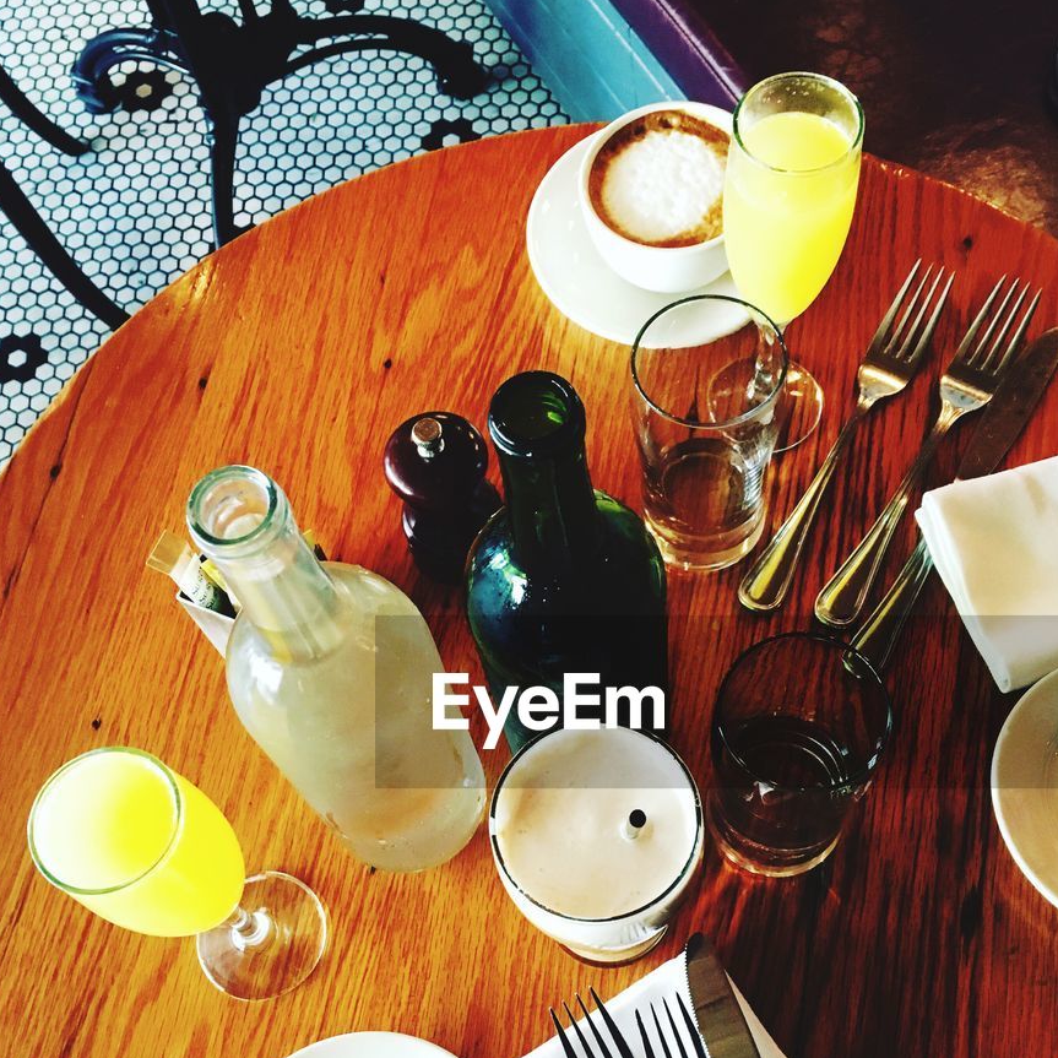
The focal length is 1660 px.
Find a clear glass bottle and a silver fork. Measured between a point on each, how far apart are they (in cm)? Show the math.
Clear glass bottle: at (336, 683), depth ≈ 68.6 cm
Silver fork: at (953, 405), depth ≈ 86.0 cm
Difference across the image ≈ 33.0 cm
Depth difference = 86.0 - 68.6 = 17.4 cm
Distance = √(difference across the image² + depth difference²) = √(33.0² + 17.4²) = 37.3 cm
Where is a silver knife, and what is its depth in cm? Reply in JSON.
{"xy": [972, 466], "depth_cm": 84.8}
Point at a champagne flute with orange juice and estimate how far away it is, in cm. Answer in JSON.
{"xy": [792, 206], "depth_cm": 77.9}
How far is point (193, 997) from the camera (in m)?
0.77
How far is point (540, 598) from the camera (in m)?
0.70
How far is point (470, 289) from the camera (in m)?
0.93
